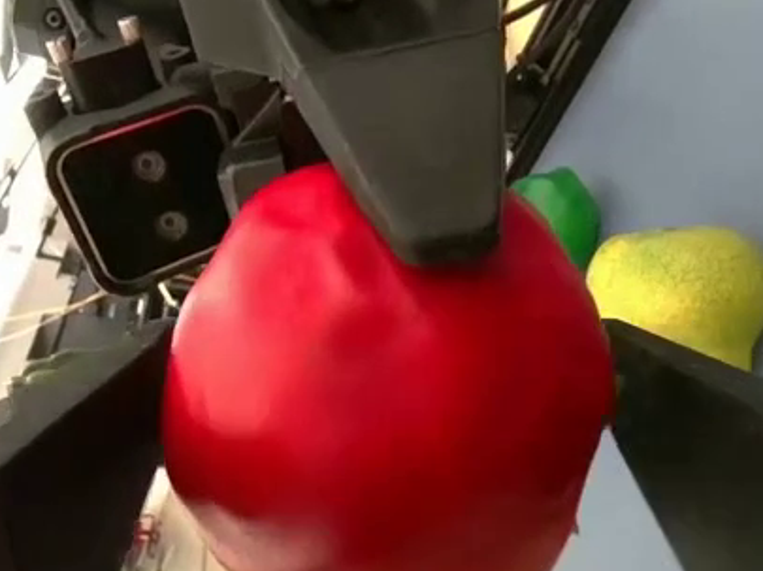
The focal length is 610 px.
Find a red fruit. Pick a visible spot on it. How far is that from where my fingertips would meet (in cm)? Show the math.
Where the fingertips would meet: at (391, 353), depth ≈ 11.0 cm
Red fruit: at (390, 402), depth ≈ 7.0 cm
Ahead = object depth - fingertip depth = 7.0 - 11.0 = -4.0 cm
Right of the fingertips ≈ -0.4 cm
Down from the fingertips ≈ -0.1 cm
Straight-line distance = sqrt(ahead^2 + right^2 + down^2) = sqrt((-4.0)^2 + (-0.4)^2 + (-0.1)^2) = 4.0 cm
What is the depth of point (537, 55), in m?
0.49
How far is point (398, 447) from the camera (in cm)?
6.9
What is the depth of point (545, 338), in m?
0.07
